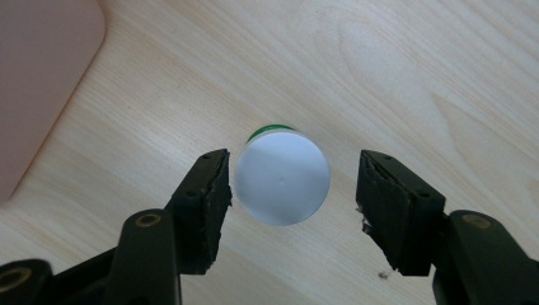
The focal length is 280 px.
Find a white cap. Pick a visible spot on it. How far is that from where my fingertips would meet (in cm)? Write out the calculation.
Where the fingertips would meet: pixel (290, 168), depth ≈ 11.2 cm
White cap: pixel (282, 176), depth ≈ 11.3 cm
Forward = object depth - fingertip depth = 11.3 - 11.2 = 0.1 cm
Right of the fingertips ≈ -0.3 cm
Down from the fingertips ≈ 0.3 cm
Distance = sqrt(forward^2 + right^2 + down^2) = sqrt(0.1^2 + (-0.3)^2 + 0.3^2) = 0.4 cm
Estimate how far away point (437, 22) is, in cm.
15.7
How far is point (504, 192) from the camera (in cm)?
17.3
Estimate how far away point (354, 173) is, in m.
0.170
